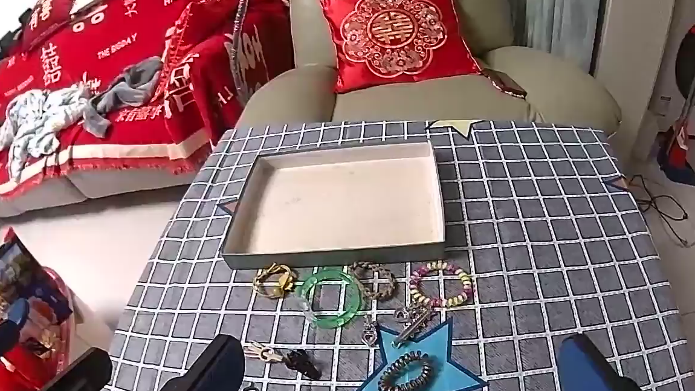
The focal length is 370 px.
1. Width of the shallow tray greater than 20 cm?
Yes
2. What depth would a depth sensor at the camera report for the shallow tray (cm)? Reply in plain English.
Depth: 54 cm.
